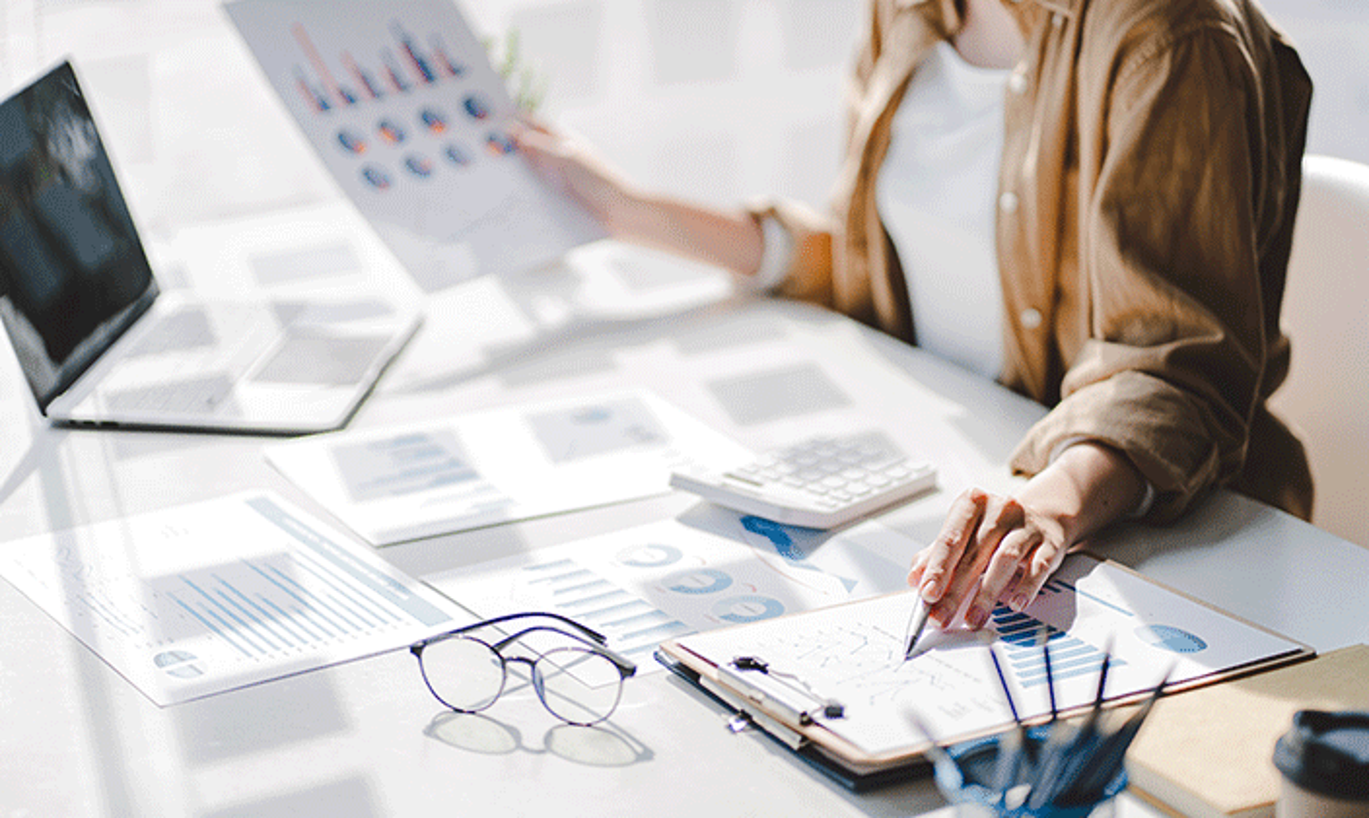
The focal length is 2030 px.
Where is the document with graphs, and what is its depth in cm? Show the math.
Position in the image: (965, 665)
Edges: (708, 688), (1303, 647)
Size in the image = √((1303 − 708)² + (688 − 647)²) = 596 px
Physical size ≈ 30.2 cm
Distance = focal length × physical size ÷ size in the image = 2030 × 30.2 ÷ 596 = 102.9 cm
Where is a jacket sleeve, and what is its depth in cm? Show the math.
Position in the image: (1173, 272)
Edges: (1150, 517), (1196, 28)
Size in the image = √((1196 − 1150)² + (517 − 28)²) = 491 px
Physical size ≈ 29.4 cm
Distance = focal length × physical size ÷ size in the image = 2030 × 29.4 ÷ 491 = 121.6 cm
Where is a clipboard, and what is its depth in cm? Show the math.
Position in the image: (862, 764)
Edges: (658, 659), (1305, 647)
Size in the image = √((1305 − 658)² + (659 − 647)²) = 647 px
Physical size ≈ 32.8 cm
Distance = focal length × physical size ÷ size in the image = 2030 × 32.8 ÷ 647 = 102.9 cm
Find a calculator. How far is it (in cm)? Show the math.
Position in the image: (815, 480)
Edges: (673, 486), (934, 471)
Size in the image = √((934 − 673)² + (486 − 471)²) = 261 px
Physical size ≈ 15.9 cm
Distance = focal length × physical size ÷ size in the image = 2030 × 15.9 ÷ 261 = 123.7 cm
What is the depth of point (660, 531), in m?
1.21
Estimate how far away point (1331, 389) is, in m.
1.40
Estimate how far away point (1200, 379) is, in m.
1.21
